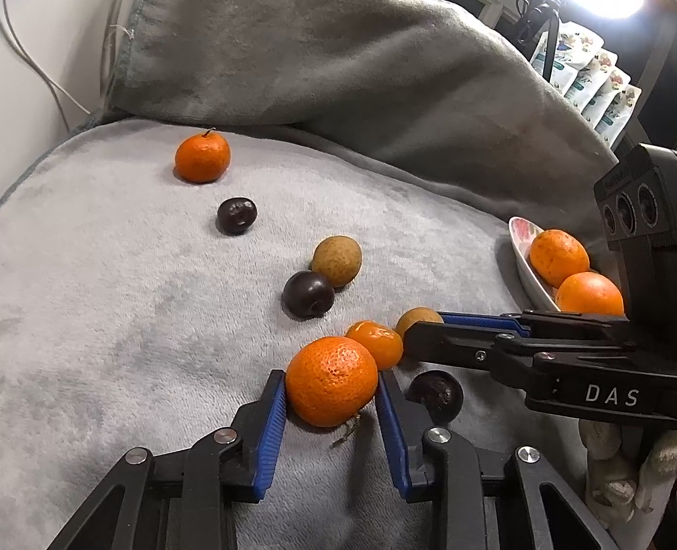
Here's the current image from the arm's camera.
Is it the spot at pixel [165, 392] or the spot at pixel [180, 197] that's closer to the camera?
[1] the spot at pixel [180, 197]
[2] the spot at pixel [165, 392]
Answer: 2
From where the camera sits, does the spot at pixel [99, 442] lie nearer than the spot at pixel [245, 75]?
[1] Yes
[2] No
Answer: 1
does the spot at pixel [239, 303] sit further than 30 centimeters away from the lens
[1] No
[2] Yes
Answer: 1
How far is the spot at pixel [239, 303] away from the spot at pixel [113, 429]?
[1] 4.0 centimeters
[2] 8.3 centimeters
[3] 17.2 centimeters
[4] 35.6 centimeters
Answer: 2
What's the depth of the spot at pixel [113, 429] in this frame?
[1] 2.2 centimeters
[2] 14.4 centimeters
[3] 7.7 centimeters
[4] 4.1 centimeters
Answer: 3
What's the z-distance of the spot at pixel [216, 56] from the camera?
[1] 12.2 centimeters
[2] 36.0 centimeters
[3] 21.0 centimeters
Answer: 3
